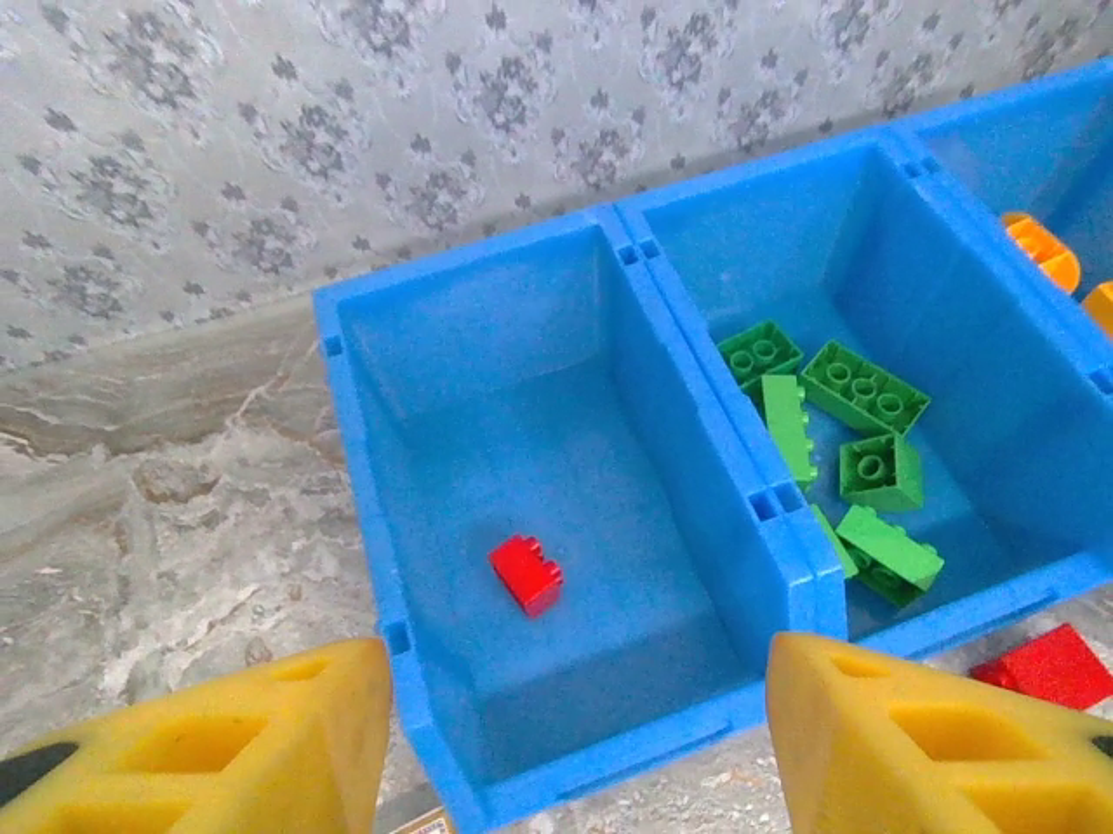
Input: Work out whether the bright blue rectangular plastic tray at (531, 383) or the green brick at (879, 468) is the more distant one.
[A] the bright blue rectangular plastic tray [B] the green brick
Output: A
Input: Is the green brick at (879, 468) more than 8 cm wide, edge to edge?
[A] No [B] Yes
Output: A
